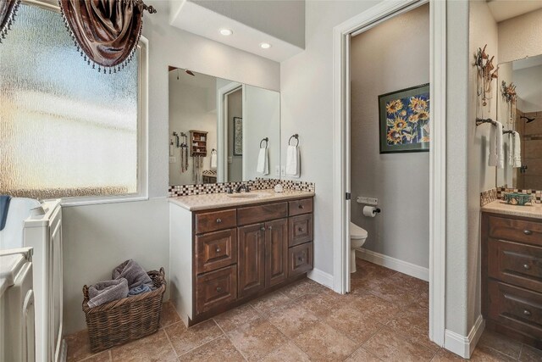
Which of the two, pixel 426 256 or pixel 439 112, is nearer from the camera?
pixel 439 112

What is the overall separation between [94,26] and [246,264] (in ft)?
6.25

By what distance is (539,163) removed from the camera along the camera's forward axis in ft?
6.07

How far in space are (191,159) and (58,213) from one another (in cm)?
104

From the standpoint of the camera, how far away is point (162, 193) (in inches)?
82.1

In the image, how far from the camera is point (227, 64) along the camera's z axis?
2.42 meters

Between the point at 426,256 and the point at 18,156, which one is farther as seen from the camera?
the point at 426,256

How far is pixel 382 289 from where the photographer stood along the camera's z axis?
7.70 ft

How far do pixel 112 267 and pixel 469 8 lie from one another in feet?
9.28

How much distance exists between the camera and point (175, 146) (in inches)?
85.7

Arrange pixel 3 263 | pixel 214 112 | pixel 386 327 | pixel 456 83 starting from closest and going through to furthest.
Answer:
pixel 3 263 → pixel 456 83 → pixel 386 327 → pixel 214 112

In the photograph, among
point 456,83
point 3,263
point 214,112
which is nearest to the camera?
point 3,263

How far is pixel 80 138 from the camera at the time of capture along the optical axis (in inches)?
69.3

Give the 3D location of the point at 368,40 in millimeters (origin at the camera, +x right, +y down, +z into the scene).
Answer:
(1117, -1605, 2922)

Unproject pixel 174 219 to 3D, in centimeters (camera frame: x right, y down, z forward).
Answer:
(-76, 30, 202)

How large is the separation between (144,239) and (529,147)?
2998mm

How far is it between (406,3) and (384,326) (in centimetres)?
225

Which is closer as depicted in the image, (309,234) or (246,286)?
(246,286)

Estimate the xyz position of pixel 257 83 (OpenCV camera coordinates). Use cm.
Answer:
(-14, -101, 264)

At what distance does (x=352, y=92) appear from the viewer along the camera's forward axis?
3072 millimetres

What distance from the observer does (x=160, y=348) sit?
5.28 ft

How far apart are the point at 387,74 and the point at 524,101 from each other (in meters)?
1.18

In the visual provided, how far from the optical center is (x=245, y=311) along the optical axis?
2008mm
